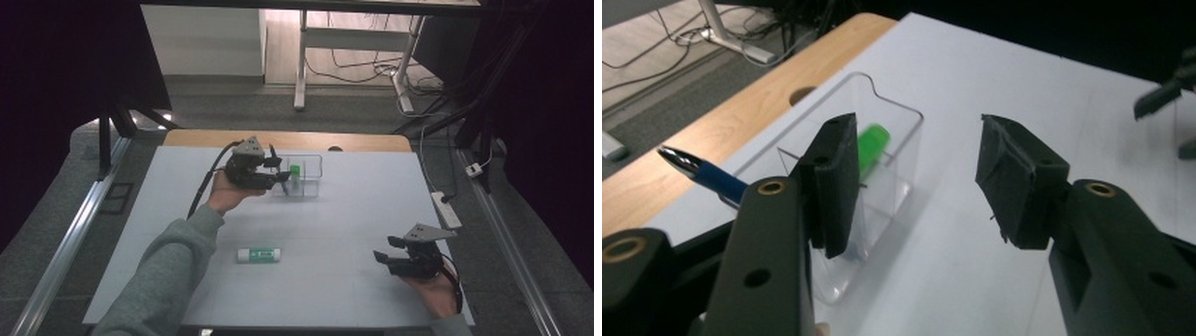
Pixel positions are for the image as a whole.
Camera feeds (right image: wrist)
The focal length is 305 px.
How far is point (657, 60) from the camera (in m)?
1.50
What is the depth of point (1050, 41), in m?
0.86
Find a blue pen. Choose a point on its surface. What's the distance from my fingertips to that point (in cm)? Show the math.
Where the fingertips would meet: at (912, 155), depth ≈ 10.8 cm
Blue pen: at (702, 173), depth ≈ 13.7 cm
Forward = object depth - fingertip depth = 13.7 - 10.8 = 2.9 cm
Right of the fingertips ≈ -9.4 cm
Down from the fingertips ≈ 0.7 cm
Distance = √(forward² + right² + down²) = √(2.9² + (-9.4)² + 0.7²) = 9.9 cm
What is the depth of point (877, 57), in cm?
42.2
